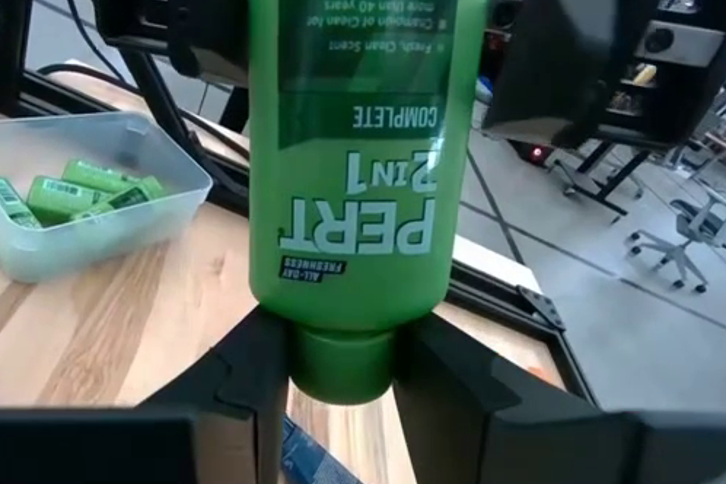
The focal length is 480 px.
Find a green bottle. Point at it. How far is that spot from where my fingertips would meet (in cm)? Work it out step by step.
Where the fingertips would meet: pixel (341, 314), depth ≈ 10.9 cm
Green bottle: pixel (368, 32), depth ≈ 6.4 cm
Ahead = object depth − fingertip depth = 6.4 − 10.9 = -4.5 cm
Right of the fingertips ≈ -0.1 cm
Down from the fingertips ≈ -4.6 cm
Straight-line distance = √(ahead² + right² + down²) = √((-4.5)² + (-0.1)² + (-4.6)²) = 6.4 cm
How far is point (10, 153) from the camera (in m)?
0.401
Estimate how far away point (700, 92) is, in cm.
12.8
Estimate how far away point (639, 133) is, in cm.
13.9
